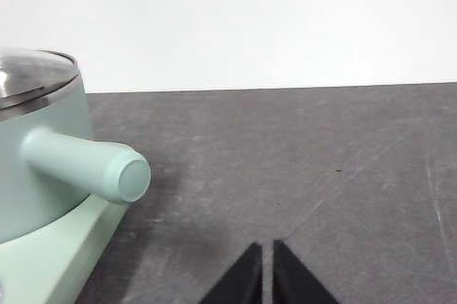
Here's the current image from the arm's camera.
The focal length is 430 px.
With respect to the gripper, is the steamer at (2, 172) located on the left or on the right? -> Left.
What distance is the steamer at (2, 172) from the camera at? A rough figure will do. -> 27 centimeters.
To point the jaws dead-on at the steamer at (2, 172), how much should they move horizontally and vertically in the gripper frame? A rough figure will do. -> Left 16 centimeters, down 4 centimeters.
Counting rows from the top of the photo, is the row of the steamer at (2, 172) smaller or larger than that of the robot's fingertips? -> Smaller.
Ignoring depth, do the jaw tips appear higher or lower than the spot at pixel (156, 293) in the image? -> Higher.
